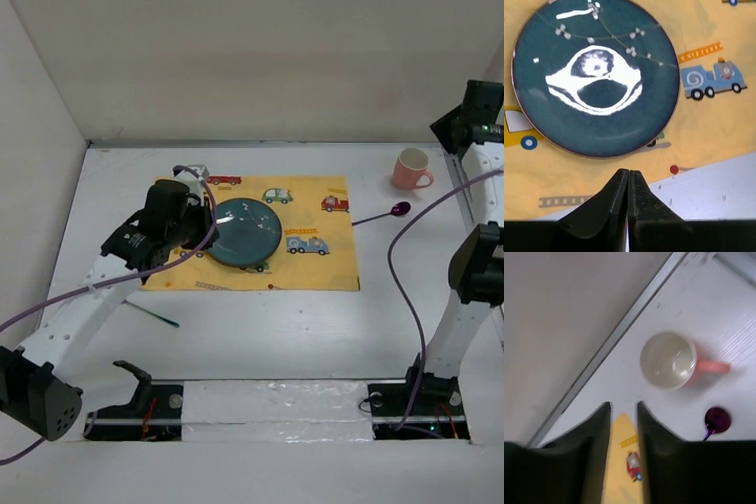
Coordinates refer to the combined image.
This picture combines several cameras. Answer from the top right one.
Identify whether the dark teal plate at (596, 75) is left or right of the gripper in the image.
left

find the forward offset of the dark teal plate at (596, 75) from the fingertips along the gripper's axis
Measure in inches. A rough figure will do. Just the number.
9

